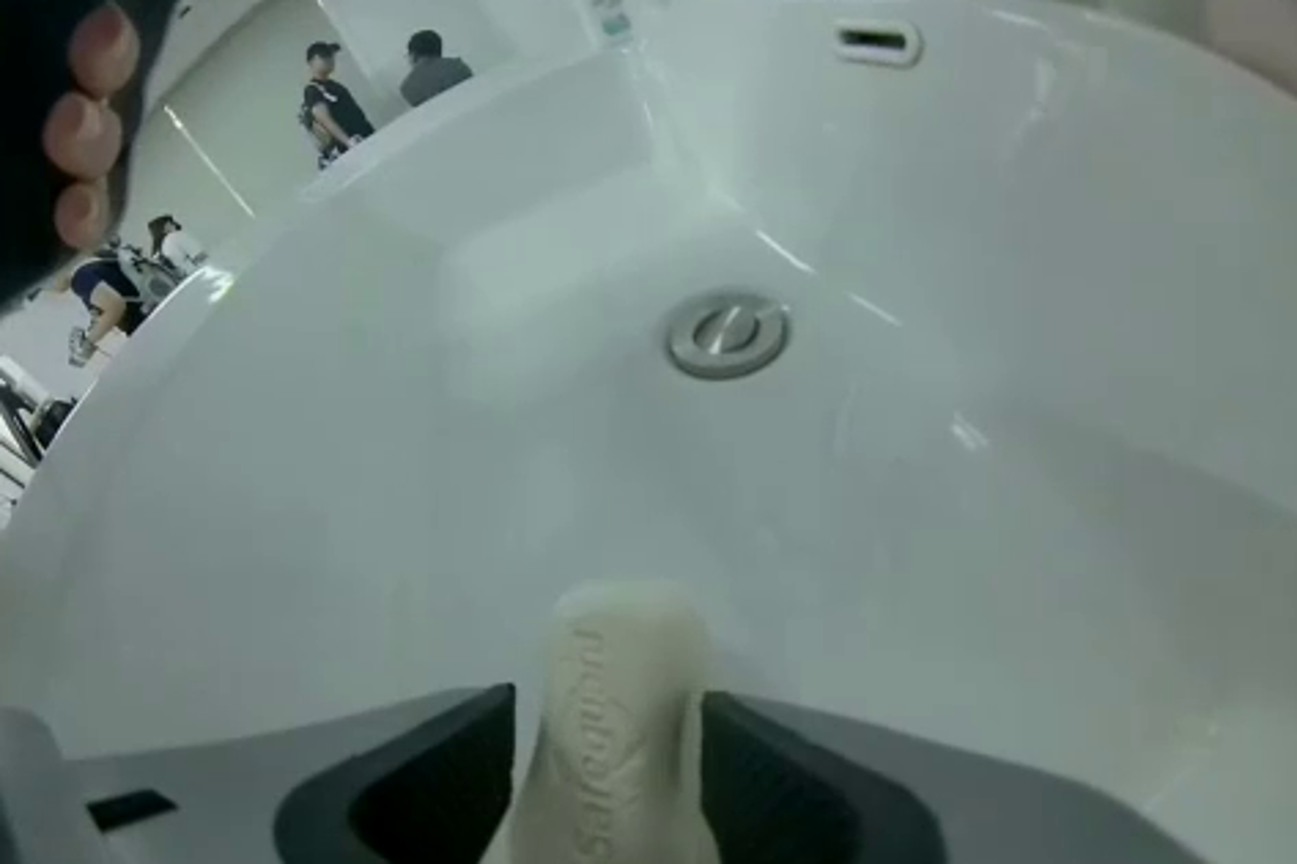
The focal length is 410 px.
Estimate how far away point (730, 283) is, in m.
0.225
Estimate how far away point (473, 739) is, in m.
0.075
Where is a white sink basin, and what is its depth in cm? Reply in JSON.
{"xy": [991, 560], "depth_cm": 10.9}
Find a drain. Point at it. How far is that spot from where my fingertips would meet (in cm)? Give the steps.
Where the fingertips would meet: at (583, 684), depth: about 10.7 cm
Drain: at (722, 333), depth: about 20.9 cm
Ahead = object depth - fingertip depth = 20.9 - 10.7 = 10.2 cm
Right of the fingertips: about 6.8 cm
Down from the fingertips: about -13.7 cm
Distance = sqrt(ahead^2 + right^2 + down^2) = sqrt(10.2^2 + 6.8^2 + (-13.7)^2) = 18.4 cm
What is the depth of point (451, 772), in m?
0.068
